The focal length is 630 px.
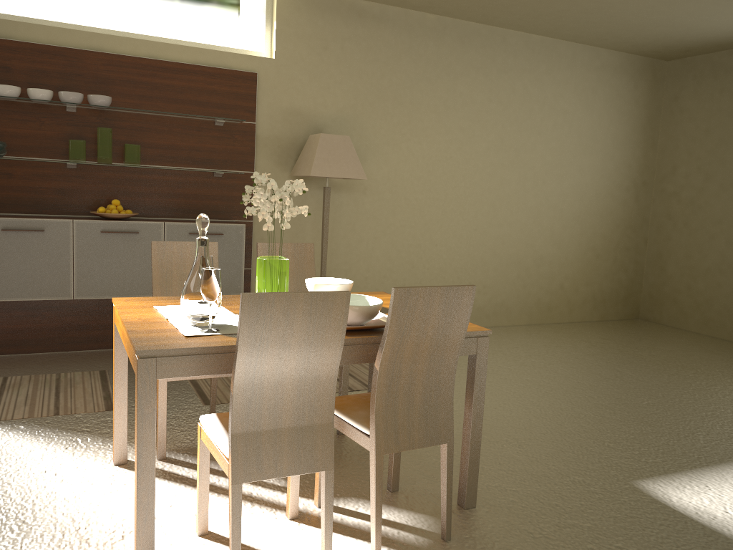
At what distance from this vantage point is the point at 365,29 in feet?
18.4

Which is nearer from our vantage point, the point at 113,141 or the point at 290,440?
the point at 290,440

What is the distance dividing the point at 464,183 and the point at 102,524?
4685 millimetres

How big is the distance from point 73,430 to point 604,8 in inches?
203

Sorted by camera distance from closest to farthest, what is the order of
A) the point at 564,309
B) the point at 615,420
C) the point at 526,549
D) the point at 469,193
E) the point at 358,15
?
the point at 526,549 < the point at 615,420 < the point at 358,15 < the point at 469,193 < the point at 564,309

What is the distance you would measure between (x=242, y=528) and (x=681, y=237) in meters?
6.26

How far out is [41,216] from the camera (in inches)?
180

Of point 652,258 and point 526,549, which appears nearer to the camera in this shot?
point 526,549

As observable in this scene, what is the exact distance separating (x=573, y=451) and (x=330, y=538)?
178 cm

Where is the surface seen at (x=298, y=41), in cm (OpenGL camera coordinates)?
(-57, 197, -535)

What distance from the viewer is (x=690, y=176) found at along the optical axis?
275 inches

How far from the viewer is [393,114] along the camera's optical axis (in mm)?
5827

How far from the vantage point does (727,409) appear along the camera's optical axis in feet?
14.2

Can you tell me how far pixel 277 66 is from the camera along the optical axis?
209 inches

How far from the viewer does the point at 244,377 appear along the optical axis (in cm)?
200

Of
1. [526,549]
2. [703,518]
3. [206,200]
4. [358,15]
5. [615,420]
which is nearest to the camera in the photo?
[526,549]

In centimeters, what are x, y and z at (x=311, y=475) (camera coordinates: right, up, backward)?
(-26, -94, -299)

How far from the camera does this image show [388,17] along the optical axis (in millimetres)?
5673

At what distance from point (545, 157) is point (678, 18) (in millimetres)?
1718

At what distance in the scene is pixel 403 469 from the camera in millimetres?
3110

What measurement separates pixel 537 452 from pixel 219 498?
170cm

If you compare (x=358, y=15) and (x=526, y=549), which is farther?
(x=358, y=15)

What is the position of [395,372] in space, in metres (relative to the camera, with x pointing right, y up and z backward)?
(0.11, -0.35, -2.31)
